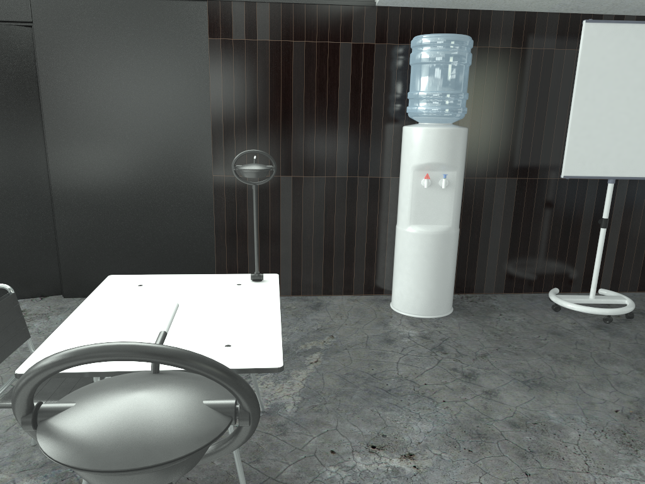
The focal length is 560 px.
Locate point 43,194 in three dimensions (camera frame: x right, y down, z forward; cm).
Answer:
(-190, -32, 381)

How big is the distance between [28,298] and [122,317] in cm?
254

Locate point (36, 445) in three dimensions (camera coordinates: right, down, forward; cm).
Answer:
(-116, 82, 226)

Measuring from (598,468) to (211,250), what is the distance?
2.71 meters

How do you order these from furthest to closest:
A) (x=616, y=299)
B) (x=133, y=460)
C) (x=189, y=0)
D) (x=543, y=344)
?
(x=616, y=299) → (x=189, y=0) → (x=543, y=344) → (x=133, y=460)

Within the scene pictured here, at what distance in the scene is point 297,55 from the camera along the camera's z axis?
3677mm

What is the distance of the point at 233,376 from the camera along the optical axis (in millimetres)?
335

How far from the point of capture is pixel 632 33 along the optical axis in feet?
11.3

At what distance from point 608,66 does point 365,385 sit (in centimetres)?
249

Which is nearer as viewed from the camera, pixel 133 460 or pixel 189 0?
pixel 133 460

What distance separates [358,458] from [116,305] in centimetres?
111

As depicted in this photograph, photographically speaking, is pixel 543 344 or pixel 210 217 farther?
pixel 210 217

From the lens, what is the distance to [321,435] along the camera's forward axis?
7.80ft

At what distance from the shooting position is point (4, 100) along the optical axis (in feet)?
11.8

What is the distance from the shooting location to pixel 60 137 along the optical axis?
367cm

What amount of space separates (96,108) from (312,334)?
6.67 feet

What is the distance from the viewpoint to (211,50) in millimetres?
3622

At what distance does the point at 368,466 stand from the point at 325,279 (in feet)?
6.56

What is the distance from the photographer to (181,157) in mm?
3774

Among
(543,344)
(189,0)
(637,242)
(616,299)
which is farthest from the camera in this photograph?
(637,242)

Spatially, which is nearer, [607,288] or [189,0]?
[189,0]

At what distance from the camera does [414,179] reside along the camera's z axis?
353 centimetres

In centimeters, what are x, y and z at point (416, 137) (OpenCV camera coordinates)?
(58, -64, 345)
